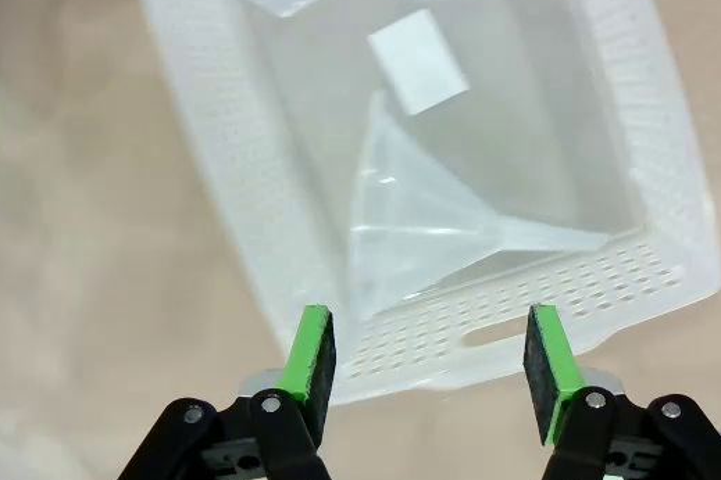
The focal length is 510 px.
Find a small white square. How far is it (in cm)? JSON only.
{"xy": [417, 60], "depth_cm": 27.3}
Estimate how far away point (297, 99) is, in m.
0.284
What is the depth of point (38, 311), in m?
0.347
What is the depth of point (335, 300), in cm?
29.4
